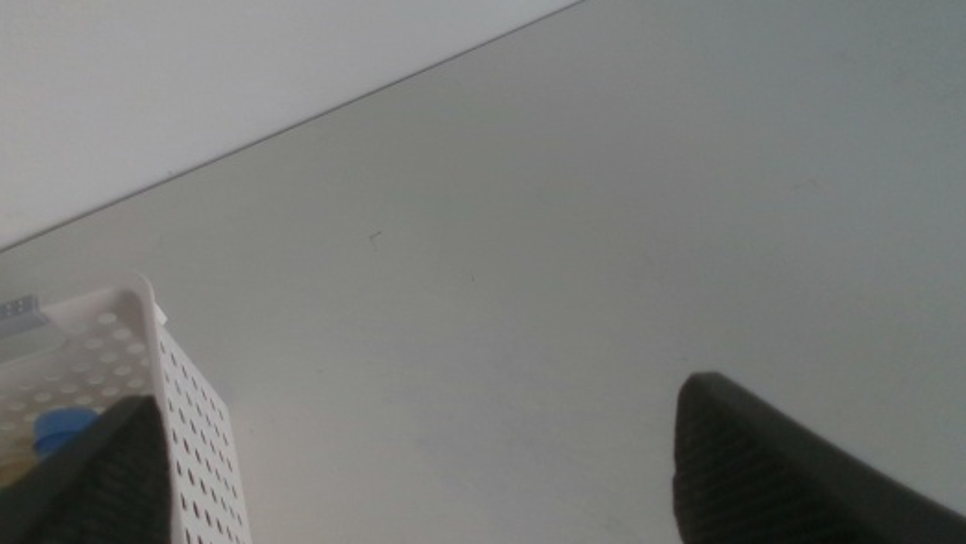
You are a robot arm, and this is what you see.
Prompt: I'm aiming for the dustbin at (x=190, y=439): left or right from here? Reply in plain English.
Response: Relative to the gripper, the dustbin at (x=190, y=439) is on the left.

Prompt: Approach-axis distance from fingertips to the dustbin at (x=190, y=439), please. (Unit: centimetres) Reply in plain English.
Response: For the fingertips to be even with the dustbin at (x=190, y=439), the arm must advance 22 centimetres.

